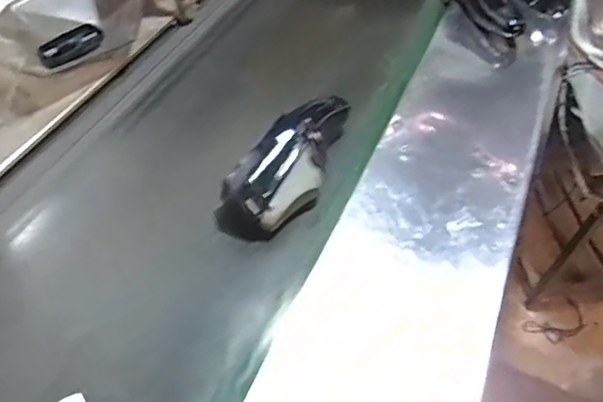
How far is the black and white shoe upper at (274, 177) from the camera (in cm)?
92.3
